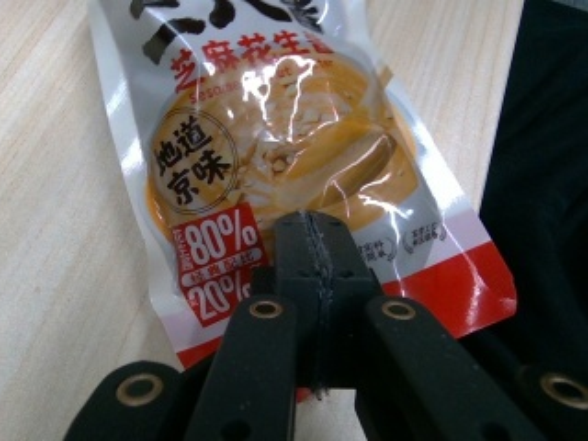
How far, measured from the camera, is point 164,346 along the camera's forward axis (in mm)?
100

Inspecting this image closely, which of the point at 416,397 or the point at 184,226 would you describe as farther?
the point at 184,226

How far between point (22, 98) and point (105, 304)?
0.218 feet

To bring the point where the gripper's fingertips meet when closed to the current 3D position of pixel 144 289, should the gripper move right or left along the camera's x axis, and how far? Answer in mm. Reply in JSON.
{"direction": "left", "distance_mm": 44}

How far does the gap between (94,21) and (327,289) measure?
0.086m

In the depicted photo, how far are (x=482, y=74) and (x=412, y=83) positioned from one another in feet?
0.090

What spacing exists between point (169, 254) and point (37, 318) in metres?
0.043

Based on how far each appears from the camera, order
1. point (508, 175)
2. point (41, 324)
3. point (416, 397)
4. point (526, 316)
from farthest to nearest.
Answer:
point (508, 175) → point (526, 316) → point (41, 324) → point (416, 397)

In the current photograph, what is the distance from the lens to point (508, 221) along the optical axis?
0.199 metres

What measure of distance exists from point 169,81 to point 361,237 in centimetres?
5.5

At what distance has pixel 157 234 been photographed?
97mm

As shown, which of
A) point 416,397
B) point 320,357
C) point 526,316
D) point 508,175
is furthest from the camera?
point 508,175

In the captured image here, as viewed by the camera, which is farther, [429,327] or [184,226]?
[184,226]

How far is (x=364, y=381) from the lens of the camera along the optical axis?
7.3 centimetres

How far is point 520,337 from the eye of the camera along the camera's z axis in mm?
172

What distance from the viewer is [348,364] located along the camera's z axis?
7.6 cm

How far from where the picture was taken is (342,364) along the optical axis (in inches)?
2.98

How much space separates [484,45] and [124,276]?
0.476 feet

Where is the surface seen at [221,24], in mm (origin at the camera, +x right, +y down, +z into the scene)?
(-16, -44, 88)

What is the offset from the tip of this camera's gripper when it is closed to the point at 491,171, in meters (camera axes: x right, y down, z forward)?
(0.102, -0.034, 0.104)

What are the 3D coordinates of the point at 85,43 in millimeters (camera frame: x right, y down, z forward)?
(-65, -55, 120)

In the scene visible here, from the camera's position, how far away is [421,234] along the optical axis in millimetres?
96

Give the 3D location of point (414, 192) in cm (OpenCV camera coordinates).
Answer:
(2.8, -0.7, 9.5)

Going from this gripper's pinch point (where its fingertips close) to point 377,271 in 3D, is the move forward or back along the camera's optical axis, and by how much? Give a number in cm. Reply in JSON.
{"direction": "back", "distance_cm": 2.1}

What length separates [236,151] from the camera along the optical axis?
0.084m

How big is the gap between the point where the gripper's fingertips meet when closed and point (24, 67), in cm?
10.0

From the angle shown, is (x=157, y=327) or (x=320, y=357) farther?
(x=157, y=327)
